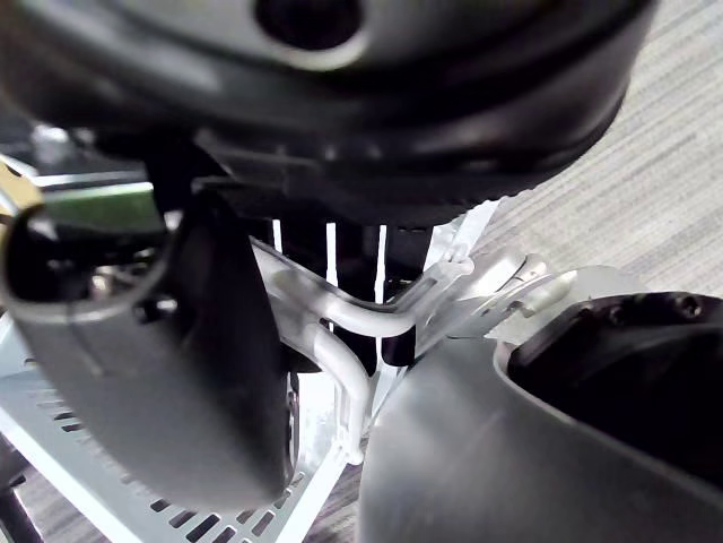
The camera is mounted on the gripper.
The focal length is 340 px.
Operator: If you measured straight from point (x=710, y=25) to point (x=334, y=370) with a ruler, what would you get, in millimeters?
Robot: 908 mm
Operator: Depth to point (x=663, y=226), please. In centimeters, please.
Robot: 59.8 cm
